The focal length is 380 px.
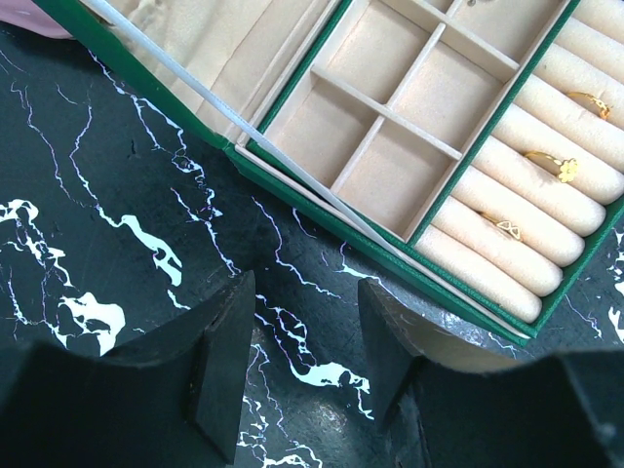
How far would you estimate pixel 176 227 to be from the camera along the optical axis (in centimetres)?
22.8

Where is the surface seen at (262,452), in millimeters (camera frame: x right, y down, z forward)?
(-31, 132, 232)

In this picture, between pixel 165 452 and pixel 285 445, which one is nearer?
pixel 165 452

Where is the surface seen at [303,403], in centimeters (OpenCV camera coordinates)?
(-0.6, 10.2, 23.3)

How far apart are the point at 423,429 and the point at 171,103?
0.485 ft

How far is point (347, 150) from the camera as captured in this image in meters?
0.187

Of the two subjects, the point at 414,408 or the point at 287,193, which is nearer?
the point at 414,408

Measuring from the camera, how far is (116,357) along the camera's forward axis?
6.8 cm

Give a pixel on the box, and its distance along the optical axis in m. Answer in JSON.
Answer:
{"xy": [292, 190], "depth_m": 0.177}

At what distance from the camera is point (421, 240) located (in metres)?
0.179

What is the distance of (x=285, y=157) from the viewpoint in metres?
0.153

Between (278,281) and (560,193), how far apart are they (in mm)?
157

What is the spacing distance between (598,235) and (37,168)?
30.5 cm

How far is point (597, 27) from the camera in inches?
7.41

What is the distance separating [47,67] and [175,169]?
3.79 inches

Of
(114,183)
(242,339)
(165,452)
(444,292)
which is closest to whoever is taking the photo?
(165,452)

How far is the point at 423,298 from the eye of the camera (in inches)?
9.23

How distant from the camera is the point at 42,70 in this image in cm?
22.3
